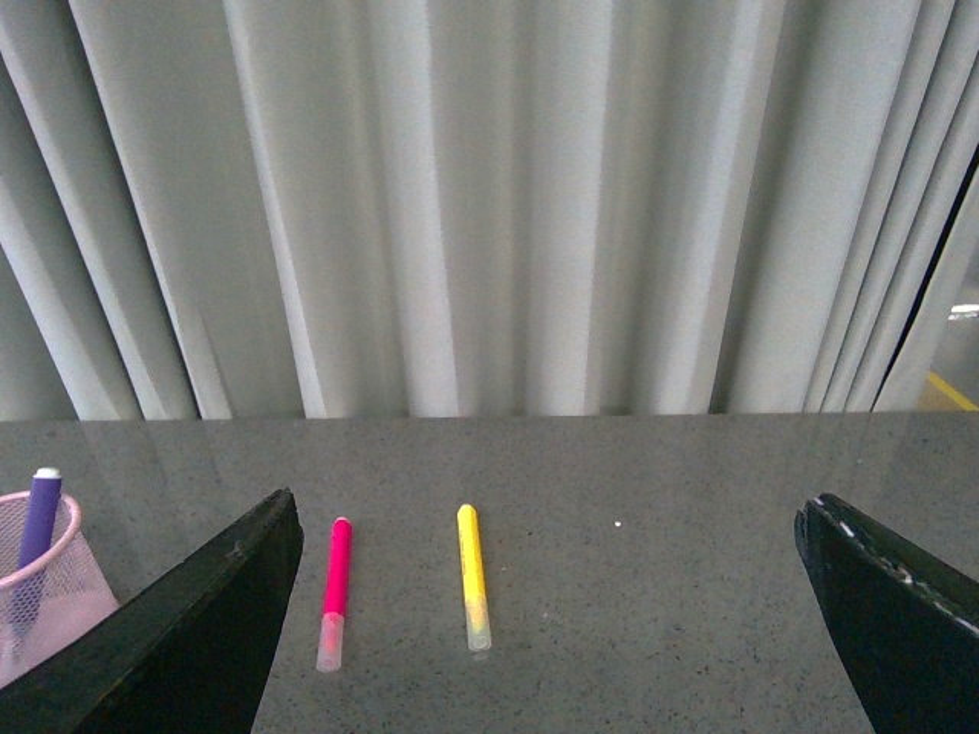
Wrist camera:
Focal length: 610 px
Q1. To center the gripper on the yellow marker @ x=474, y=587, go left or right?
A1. Left

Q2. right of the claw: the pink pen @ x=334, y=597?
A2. No

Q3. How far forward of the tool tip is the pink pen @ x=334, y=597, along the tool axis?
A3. Approximately 22 cm

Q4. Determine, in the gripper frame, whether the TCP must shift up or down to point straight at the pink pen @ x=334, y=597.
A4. Down

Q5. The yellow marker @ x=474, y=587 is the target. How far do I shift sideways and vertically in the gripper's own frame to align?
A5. Left by 2 cm / down by 29 cm

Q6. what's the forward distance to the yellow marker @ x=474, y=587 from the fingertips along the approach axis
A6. Approximately 23 cm

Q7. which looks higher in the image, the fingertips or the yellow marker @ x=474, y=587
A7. The fingertips

